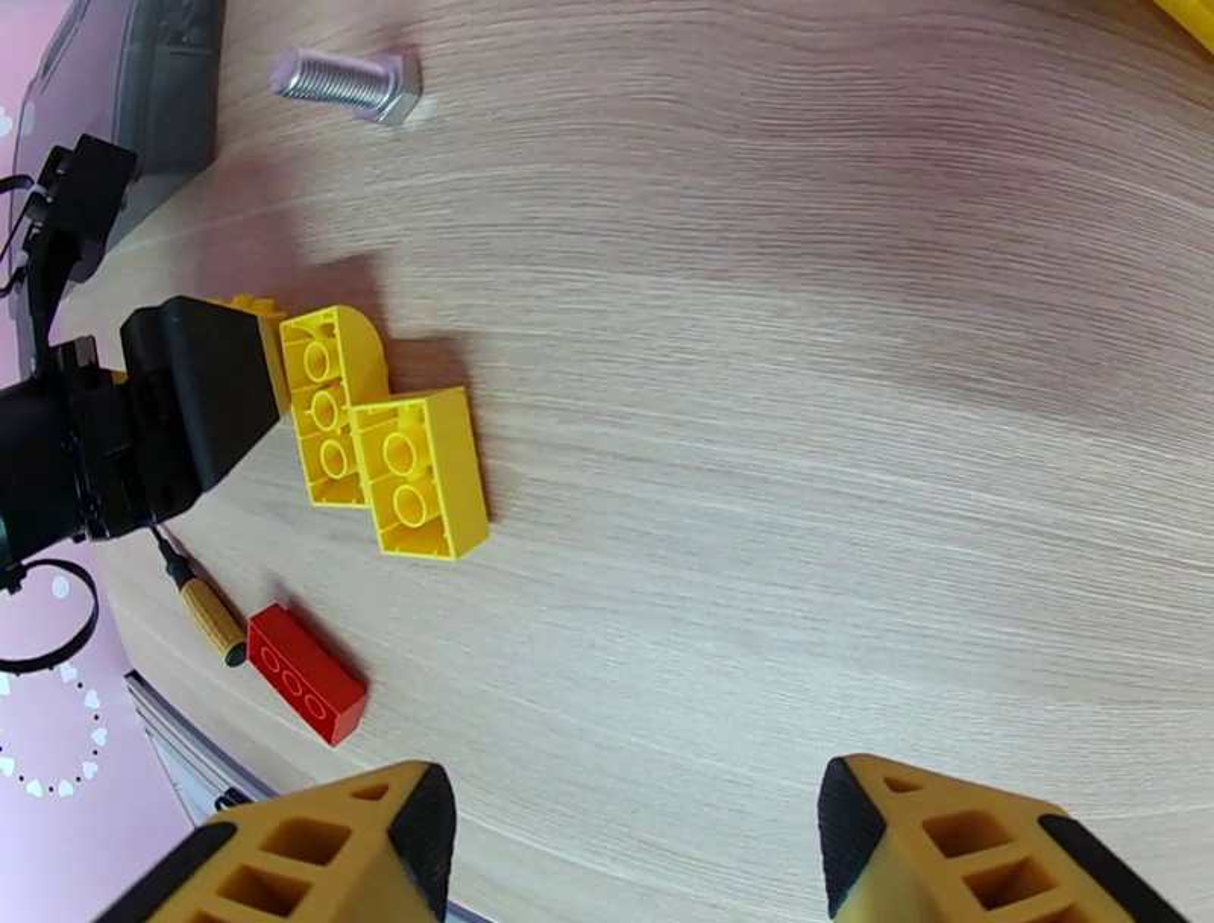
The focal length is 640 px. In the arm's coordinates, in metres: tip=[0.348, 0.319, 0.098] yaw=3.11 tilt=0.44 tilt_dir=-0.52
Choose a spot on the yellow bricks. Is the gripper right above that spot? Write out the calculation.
Yellow bricks: pixel (401, 456)
Going straight down, the gripper lands at: (762, 574)
Gap right in the image ≈ -0.104 m
Gap up in the image ≈ 0.028 m
Image right, in the arm's axes = (cos(yaw), sin(yaw)) = (cos(3.11), sin(3.11)) = (-1.000, 0.032)
Image up, in the arm's axes = (-sin(yaw), cos(yaw)) = (-0.032, -1.000)
Move = gap right × image right + gap up × image up = -0.104 × (-1.000, 0.032) + 0.028 × (-0.032, -1.000) = (0.103, -0.031) m
Target = tip + move = (0.348, 0.319) + (0.103, -0.031) = (0.451, 0.288) m
Distance to move = √(0.103² + (-0.031)²) = 0.108 m
Lined up (within 0.02 m)? 0.108 ≥ 0.02, so no
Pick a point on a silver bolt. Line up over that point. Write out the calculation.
Silver bolt: pixel (345, 79)
Going straight down, the gripper lands at: (762, 574)
Gap right in the image ≈ -0.113 m
Gap up in the image ≈ 0.144 m
Image right, in the arm's axes = (cos(yaw), sin(yaw)) = (cos(3.11), sin(3.11)) = (-1.000, 0.032)
Image up, in the arm's axes = (-sin(yaw), cos(yaw)) = (-0.032, -1.000)
Move = gap right × image right + gap up × image up = -0.113 × (-1.000, 0.032) + 0.144 × (-0.032, -1.000) = (0.108, -0.148) m
Target = tip + move = (0.348, 0.319) + (0.108, -0.148) = (0.456, 0.171) m
Distance to move = √(0.108² + (-0.148)²) = 0.183 m
Lined up already (within 0.02 m)? 0.183 ≥ 0.02, so no
